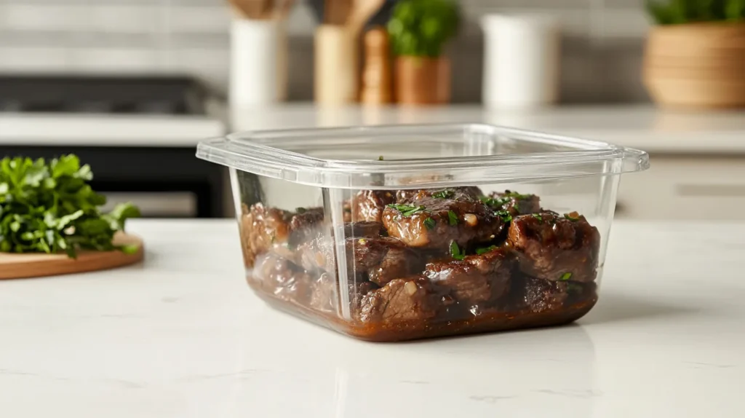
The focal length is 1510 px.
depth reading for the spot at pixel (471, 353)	61.5 centimetres
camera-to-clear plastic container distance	61.2 centimetres
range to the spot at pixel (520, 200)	64.6 centimetres
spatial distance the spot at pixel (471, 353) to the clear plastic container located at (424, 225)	5.6 centimetres
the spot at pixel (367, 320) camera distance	61.6 centimetres
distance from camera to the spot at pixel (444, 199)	62.9 centimetres
